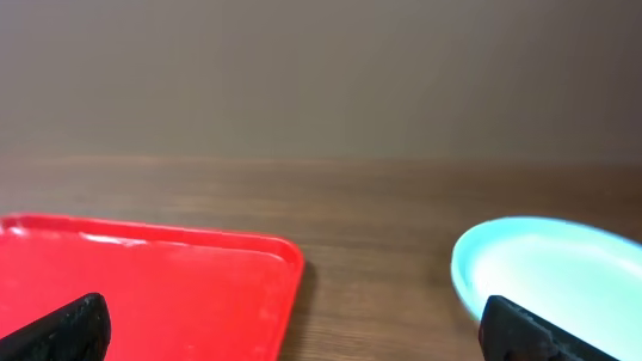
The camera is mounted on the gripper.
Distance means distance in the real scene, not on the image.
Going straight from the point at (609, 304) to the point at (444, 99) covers 12.7 inches.
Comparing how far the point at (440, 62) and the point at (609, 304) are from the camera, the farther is the point at (440, 62).
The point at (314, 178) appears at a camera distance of 22.7 inches.
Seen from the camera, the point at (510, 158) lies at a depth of 23.7 inches.
